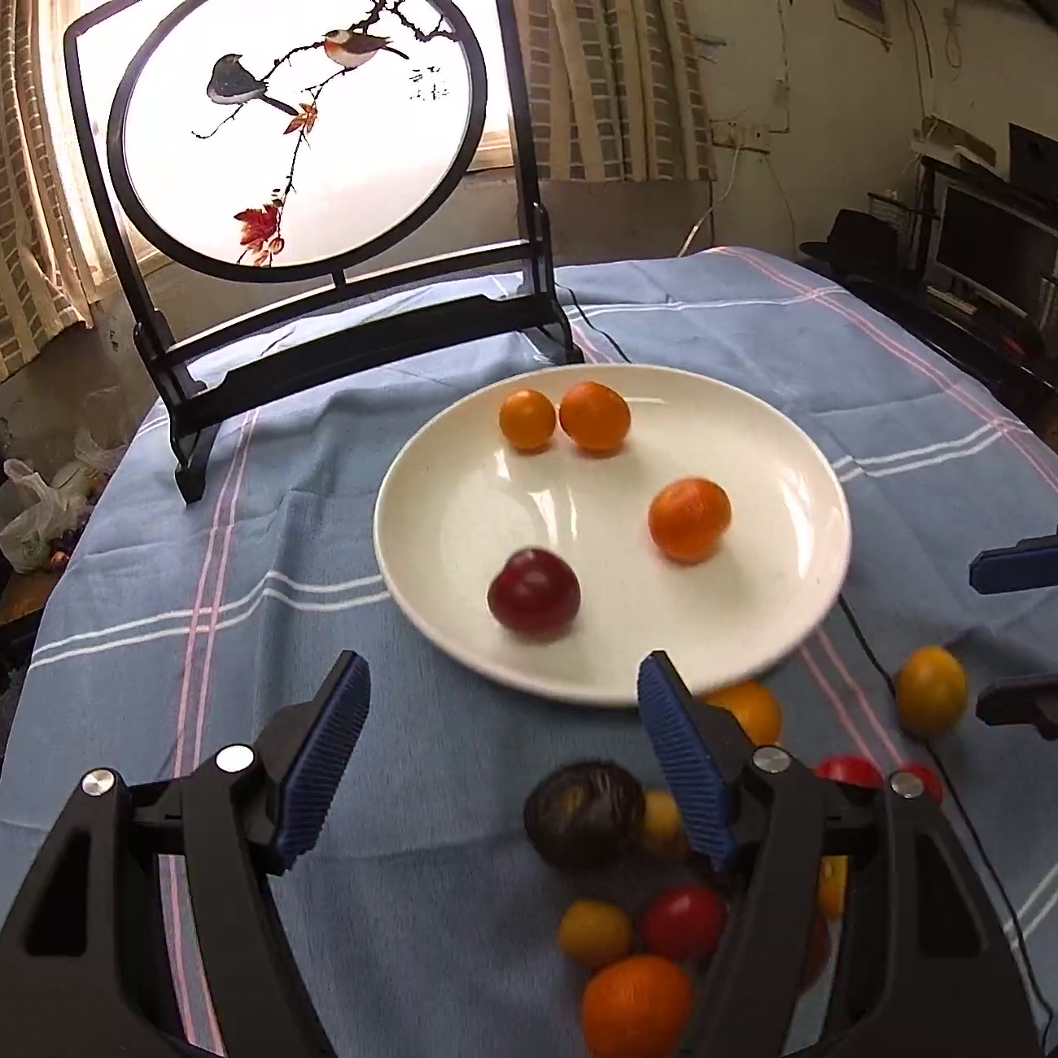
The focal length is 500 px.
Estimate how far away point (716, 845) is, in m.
0.063
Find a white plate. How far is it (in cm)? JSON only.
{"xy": [592, 530], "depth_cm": 26.9}
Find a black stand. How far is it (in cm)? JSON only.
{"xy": [299, 139], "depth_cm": 26.5}
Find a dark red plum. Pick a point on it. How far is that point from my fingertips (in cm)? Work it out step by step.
Where the fingertips would meet: at (501, 666), depth ≈ 13.1 cm
Dark red plum: at (535, 592), depth ≈ 20.4 cm
Ahead = object depth − fingertip depth = 20.4 − 13.1 = 7.3 cm
Right of the fingertips ≈ 1.4 cm
Down from the fingertips ≈ -1.1 cm
Straight-line distance = √(ahead² + right² + down²) = √(7.3² + 1.4² + (-1.1)²) = 7.5 cm
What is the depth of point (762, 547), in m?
0.241
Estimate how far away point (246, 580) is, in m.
0.277
